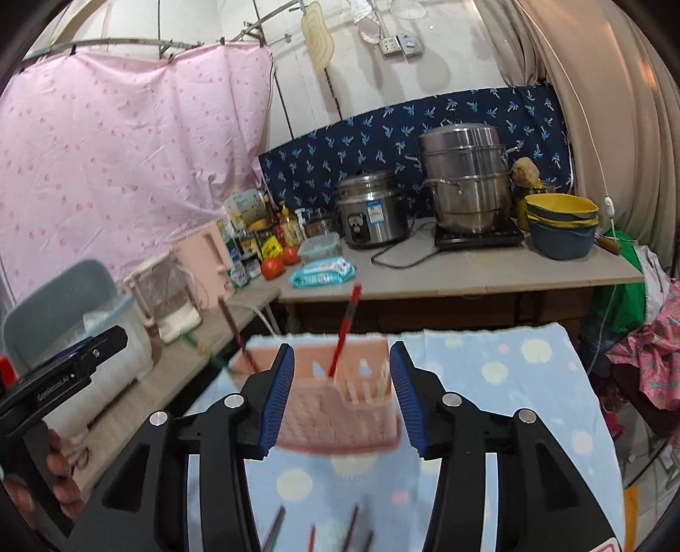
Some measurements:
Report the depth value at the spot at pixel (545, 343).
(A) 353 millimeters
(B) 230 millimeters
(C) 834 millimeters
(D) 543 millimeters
A
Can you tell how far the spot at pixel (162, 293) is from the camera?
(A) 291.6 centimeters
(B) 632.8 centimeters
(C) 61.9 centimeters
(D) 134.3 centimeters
C
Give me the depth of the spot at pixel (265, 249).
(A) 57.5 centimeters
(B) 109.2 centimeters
B
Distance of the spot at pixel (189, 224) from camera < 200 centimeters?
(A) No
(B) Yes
B
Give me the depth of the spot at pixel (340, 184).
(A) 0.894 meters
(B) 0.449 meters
A
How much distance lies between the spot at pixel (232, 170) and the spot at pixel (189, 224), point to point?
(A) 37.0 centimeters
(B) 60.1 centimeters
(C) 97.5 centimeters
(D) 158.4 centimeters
A
